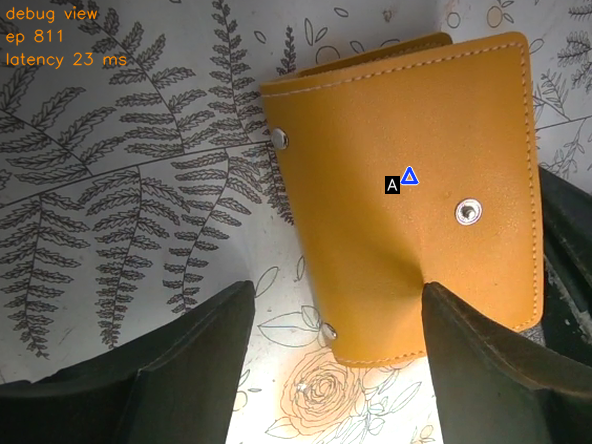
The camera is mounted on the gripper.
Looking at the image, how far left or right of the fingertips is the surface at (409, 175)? right by 22 millimetres
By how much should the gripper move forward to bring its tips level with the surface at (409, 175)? 17 millimetres
